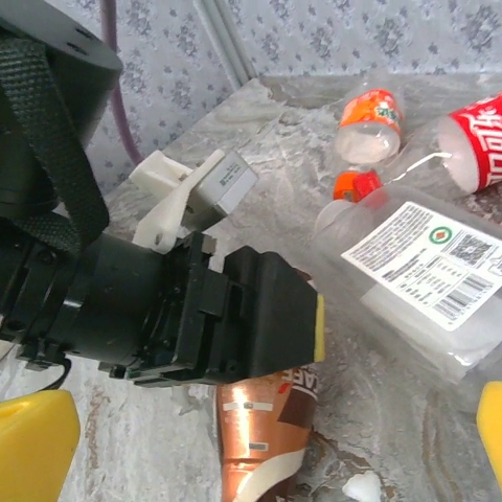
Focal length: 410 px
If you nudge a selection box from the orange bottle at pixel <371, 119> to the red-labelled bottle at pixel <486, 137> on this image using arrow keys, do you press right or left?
right
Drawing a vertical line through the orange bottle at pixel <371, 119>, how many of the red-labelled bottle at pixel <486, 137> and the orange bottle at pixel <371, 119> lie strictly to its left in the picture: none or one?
none
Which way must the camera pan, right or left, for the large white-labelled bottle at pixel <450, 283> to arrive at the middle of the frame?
right
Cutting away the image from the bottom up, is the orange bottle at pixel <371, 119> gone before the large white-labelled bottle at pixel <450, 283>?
no
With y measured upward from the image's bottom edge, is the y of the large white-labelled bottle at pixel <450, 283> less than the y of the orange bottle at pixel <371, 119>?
yes
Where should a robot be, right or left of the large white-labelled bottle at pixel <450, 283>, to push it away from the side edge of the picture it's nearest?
right
